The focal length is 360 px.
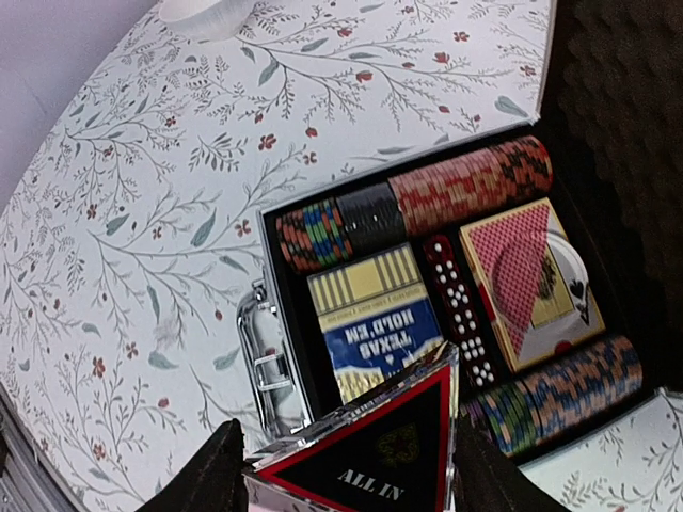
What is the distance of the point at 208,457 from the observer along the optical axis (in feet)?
0.23

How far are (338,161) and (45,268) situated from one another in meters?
0.34

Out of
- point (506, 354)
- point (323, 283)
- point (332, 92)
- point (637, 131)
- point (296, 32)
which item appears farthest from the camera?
point (296, 32)

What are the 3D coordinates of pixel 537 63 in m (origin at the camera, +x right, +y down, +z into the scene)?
(0.179, -0.177, 0.273)

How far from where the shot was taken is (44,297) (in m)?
0.30

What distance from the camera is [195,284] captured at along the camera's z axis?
0.872 ft

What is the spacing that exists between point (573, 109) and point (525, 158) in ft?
0.16

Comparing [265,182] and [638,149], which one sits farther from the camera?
[265,182]

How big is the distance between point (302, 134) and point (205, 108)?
120 mm

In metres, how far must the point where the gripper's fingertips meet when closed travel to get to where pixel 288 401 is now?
0.14

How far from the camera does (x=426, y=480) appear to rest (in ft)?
0.28

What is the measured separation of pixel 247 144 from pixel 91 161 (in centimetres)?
21.7

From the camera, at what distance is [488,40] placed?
291 mm

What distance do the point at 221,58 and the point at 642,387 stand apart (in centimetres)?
47.3

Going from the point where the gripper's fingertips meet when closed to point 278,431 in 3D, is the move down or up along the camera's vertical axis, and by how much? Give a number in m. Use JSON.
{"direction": "down", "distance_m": 0.065}

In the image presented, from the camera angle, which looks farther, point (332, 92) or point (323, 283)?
point (332, 92)

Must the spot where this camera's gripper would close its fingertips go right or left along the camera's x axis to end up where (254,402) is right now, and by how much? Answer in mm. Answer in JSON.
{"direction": "left", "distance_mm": 62}

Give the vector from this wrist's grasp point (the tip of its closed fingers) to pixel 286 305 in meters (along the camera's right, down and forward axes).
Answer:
(-0.034, -0.022, 0.115)

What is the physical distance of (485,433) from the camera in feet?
0.52

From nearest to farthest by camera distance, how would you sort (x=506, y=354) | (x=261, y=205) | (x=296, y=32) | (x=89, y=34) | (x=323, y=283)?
1. (x=506, y=354)
2. (x=323, y=283)
3. (x=261, y=205)
4. (x=296, y=32)
5. (x=89, y=34)

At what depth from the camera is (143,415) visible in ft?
0.79

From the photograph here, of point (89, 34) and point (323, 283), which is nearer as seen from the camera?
point (323, 283)

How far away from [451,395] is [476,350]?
0.12 metres

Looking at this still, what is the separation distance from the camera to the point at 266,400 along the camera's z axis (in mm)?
226

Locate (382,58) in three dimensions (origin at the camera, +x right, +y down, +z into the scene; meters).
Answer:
(0.036, -0.182, 0.303)

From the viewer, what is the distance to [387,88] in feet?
0.95

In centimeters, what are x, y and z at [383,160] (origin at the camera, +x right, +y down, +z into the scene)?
(3.0, -7.0, 26.7)
